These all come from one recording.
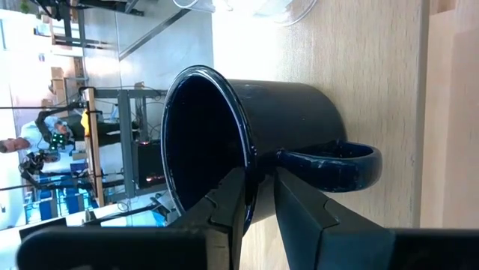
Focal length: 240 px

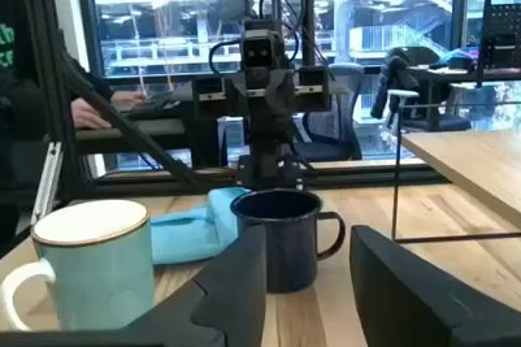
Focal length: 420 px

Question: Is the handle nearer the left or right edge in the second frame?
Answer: Left

